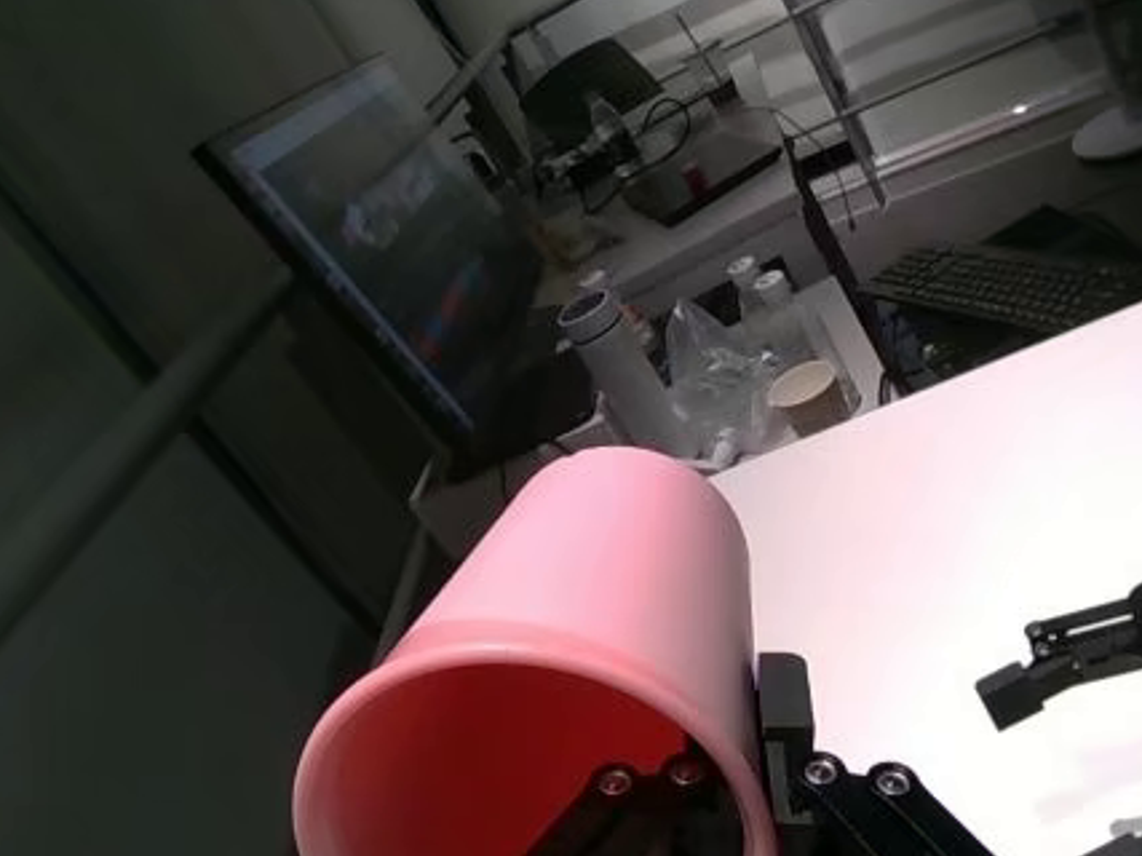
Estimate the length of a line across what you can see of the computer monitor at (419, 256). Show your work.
Actual size ≈ 37.0 cm
Edges: (284, 101), (514, 365)
Size in pixels = √((514 − 284)² + (365 − 101)²) = 350 px
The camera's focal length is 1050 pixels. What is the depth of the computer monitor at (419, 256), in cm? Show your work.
Depth = focal length × actual size ÷ size in pixels = 1050 × 37.0 ÷ 350 = 111.0 cm
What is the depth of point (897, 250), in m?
2.931
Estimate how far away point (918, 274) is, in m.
1.355
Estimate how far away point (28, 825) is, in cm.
85.8
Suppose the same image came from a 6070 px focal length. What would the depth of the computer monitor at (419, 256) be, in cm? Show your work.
Depth = focal length × actual size ÷ size in pixels = 6070 × 37.0 ÷ 350 = 641.7 cm
